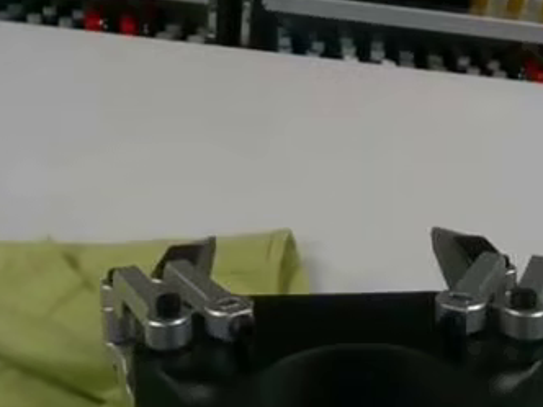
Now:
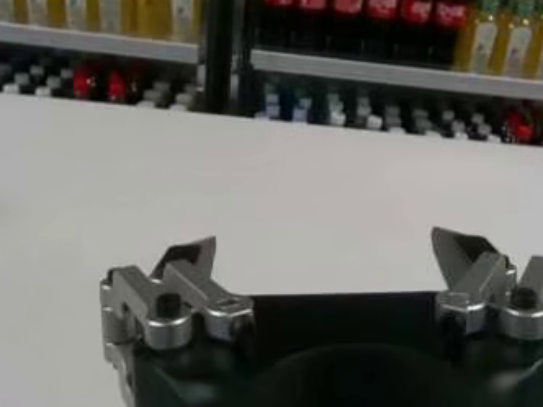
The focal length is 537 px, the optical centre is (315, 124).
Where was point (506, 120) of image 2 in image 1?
[522, 66]
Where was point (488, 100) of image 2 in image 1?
[504, 46]
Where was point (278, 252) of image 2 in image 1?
[285, 177]
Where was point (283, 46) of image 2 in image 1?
out of view
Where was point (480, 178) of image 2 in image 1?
[491, 114]
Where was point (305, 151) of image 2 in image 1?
[314, 84]
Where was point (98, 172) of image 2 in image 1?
[107, 99]
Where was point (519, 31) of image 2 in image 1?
out of view
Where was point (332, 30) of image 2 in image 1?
out of view
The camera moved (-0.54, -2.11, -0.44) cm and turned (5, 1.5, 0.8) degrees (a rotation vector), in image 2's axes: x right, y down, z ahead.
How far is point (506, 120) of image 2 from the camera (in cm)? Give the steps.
Same point in image 1: (522, 66)
Lens distortion: small
With the camera's turn undone = (522, 66) rotated by (-5, -1.5, -0.8) degrees = (504, 111)
Shift in y = 111 - 120 = -9 px, too small to triangulate
Depth ≈ 127.5 cm
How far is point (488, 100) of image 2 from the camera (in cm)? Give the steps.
Same point in image 1: (504, 46)
Lens distortion: small
With the camera's turn undone = (504, 46) rotated by (-5, -1.5, -0.8) degrees = (486, 91)
Shift in y = 91 - 100 = -9 px, too small to triangulate
Depth ≈ 136.0 cm
